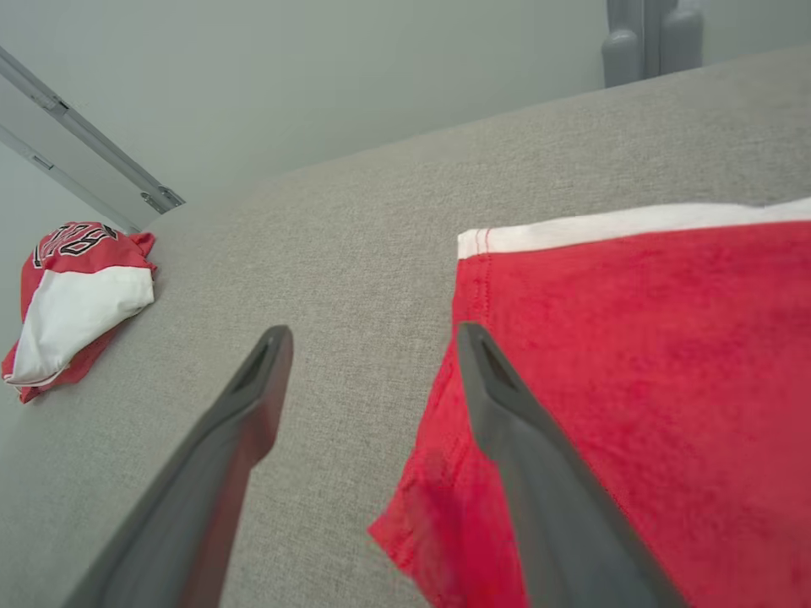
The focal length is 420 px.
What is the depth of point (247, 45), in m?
0.641
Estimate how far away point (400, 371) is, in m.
0.225
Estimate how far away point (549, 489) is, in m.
0.065
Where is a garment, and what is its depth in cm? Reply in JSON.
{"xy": [86, 271], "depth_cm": 43.2}
